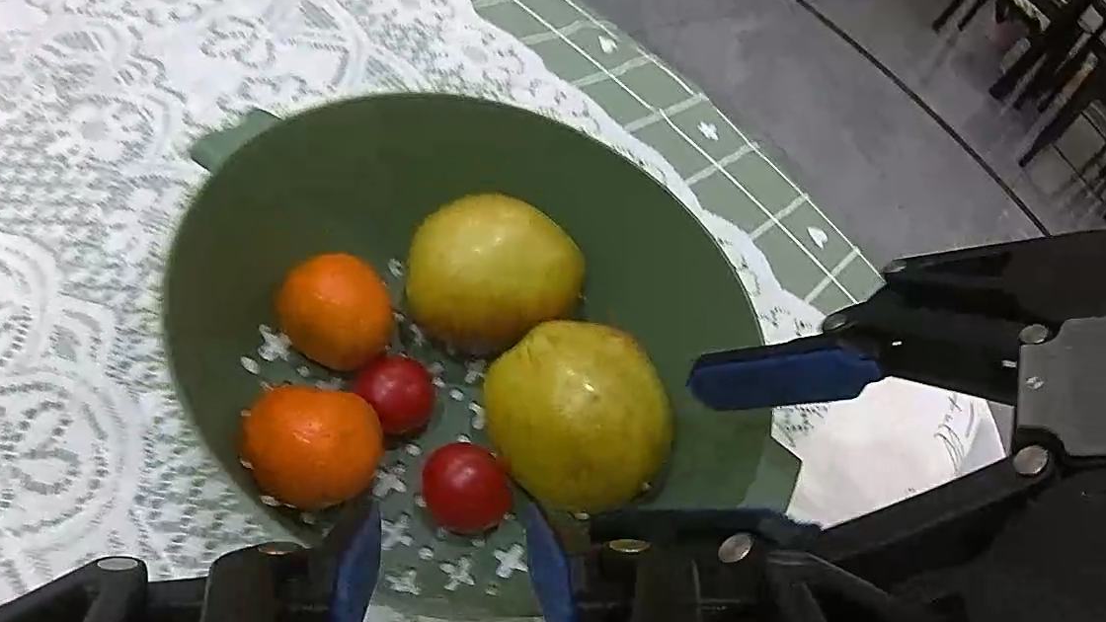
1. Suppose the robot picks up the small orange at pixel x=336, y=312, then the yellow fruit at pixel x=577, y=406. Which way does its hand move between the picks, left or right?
right
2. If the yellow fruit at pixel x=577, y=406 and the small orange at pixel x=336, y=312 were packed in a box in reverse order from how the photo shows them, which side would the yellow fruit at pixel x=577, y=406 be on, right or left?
left
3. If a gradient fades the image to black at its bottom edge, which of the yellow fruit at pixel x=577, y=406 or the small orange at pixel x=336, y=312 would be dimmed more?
the yellow fruit
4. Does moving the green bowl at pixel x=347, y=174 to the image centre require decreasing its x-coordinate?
no
